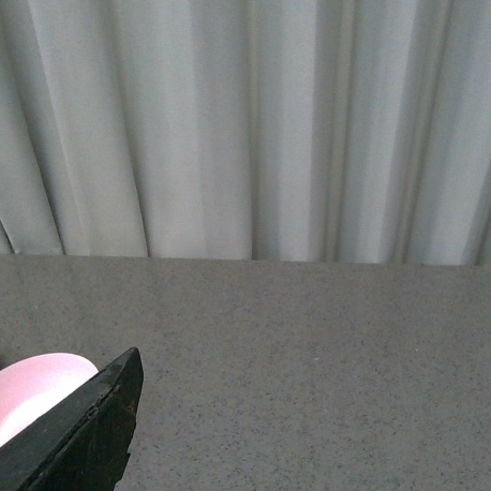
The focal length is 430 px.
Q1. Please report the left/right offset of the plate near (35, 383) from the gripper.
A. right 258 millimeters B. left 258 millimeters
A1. B

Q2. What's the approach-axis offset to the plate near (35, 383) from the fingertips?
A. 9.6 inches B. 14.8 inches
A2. A

